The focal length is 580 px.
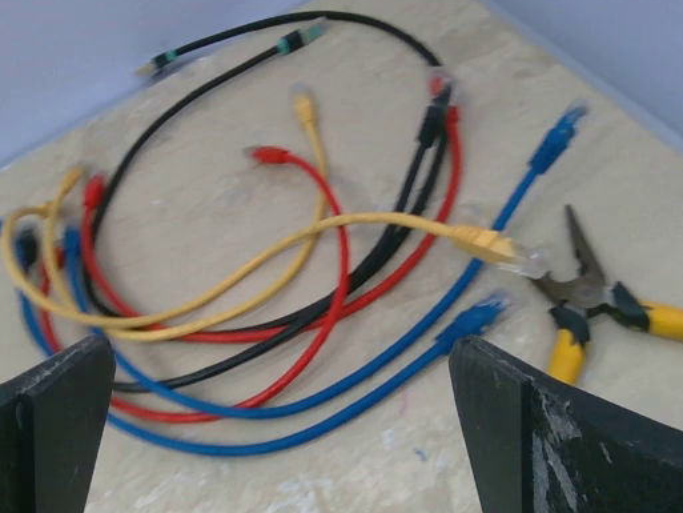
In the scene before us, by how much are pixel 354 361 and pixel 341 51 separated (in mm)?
272

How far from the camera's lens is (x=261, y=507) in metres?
0.274

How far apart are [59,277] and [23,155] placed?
9.05 inches

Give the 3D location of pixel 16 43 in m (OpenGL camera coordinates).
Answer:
(-0.275, 0.181, -0.472)

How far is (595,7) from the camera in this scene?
39.6 cm

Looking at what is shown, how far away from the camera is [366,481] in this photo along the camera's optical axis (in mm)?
271

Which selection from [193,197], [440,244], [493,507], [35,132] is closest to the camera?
[493,507]

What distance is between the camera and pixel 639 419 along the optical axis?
3.82 inches

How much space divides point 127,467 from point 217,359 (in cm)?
7.7

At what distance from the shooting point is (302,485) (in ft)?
0.905

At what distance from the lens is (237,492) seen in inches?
11.06

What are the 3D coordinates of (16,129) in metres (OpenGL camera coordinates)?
(-0.304, 0.119, -0.519)

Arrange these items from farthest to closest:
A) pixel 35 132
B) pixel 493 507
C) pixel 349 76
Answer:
pixel 35 132 → pixel 349 76 → pixel 493 507

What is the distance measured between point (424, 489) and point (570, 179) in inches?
7.69

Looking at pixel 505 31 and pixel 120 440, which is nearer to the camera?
pixel 120 440

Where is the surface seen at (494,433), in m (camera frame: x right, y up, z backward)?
(0.032, -0.037, -0.121)

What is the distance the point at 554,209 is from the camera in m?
0.336

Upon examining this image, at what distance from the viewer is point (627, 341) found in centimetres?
28.3

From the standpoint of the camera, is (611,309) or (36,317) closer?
(611,309)

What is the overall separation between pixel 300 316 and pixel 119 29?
1.116 feet

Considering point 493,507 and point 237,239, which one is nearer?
point 493,507

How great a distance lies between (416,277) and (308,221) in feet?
0.276

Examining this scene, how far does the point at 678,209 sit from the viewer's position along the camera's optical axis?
0.319 meters
